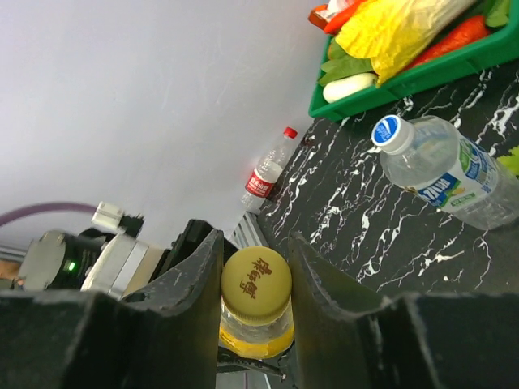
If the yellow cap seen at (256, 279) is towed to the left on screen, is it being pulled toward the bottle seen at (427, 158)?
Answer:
No.
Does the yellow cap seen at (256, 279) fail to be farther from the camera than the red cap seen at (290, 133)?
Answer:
Yes.
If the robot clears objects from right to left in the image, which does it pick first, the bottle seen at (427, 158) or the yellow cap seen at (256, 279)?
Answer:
The bottle.
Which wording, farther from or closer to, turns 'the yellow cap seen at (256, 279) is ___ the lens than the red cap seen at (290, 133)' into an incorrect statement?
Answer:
Farther from.
